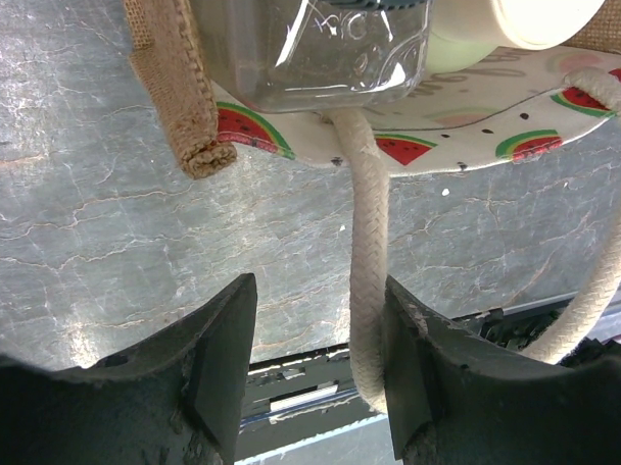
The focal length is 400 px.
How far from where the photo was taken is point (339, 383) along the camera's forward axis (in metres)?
0.399

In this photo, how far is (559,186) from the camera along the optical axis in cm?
39.2

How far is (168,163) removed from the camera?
235mm

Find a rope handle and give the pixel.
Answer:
(365, 292)

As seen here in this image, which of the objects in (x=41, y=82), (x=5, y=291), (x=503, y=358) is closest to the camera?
(x=503, y=358)

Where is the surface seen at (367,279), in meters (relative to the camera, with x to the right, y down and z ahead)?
(0.015, 0.013, 0.107)

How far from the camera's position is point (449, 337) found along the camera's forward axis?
87 millimetres

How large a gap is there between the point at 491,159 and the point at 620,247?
0.198 ft

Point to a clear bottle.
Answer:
[324, 37]

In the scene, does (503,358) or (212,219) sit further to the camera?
(212,219)

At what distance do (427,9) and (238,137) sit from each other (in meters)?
0.048

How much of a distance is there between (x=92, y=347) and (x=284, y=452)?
240 millimetres

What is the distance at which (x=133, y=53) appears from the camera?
0.642 ft

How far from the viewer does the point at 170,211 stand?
0.817 ft

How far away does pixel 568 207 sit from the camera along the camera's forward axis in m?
0.416

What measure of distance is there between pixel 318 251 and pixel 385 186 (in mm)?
207

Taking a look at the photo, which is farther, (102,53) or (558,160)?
(558,160)

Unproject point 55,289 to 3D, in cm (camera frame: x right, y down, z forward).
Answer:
(-15.5, 3.4, 24.4)

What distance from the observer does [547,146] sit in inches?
5.40
